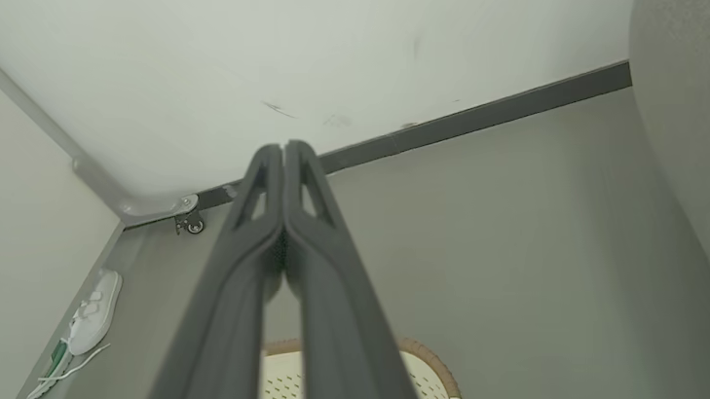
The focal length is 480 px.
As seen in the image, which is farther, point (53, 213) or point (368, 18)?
point (53, 213)

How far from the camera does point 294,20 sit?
662 millimetres

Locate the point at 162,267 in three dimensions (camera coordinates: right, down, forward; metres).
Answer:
(-0.379, 0.137, 0.922)

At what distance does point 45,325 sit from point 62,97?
0.409 metres

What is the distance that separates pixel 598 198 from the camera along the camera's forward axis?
0.629 m

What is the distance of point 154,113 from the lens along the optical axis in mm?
807

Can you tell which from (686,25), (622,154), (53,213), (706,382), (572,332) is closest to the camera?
(686,25)

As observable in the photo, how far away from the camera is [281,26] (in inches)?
26.39

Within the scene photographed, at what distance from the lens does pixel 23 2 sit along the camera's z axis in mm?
652

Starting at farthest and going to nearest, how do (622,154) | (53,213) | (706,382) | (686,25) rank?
(53,213)
(622,154)
(706,382)
(686,25)

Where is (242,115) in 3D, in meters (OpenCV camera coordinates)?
(-0.191, -0.144, 0.799)

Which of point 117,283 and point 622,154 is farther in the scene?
point 117,283

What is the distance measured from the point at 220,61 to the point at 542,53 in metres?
0.462

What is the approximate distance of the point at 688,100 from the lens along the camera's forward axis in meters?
0.365

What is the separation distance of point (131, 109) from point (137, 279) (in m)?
0.353

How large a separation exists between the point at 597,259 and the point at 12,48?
0.917 m

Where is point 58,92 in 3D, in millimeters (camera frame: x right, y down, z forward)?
(-540, -192, 785)

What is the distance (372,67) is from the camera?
0.716 m

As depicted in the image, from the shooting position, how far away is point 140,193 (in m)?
0.976

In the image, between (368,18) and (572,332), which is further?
(368,18)

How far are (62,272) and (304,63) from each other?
1.903ft

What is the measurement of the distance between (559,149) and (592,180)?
0.229 ft

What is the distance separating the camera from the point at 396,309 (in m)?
0.643
